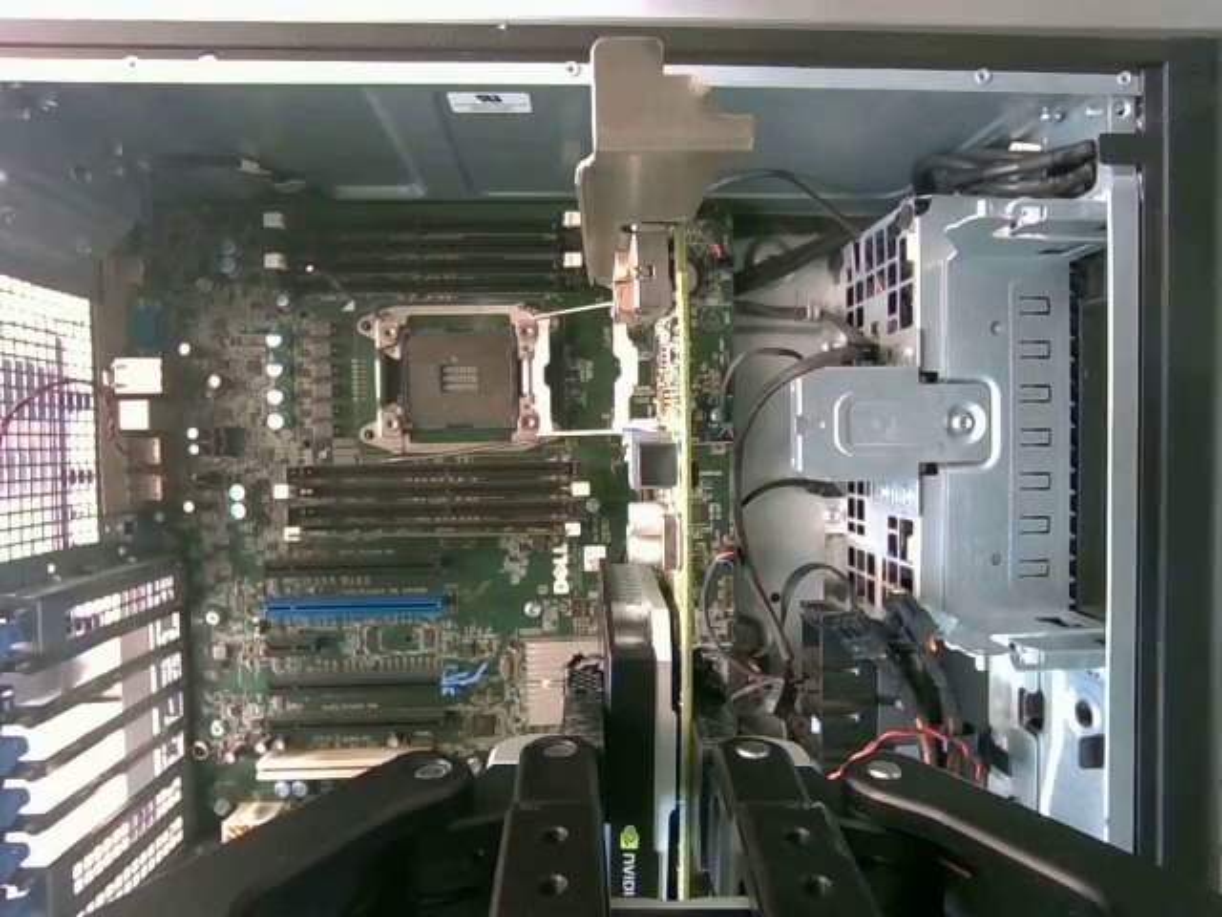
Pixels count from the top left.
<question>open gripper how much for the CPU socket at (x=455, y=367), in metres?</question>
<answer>0.086 metres</answer>
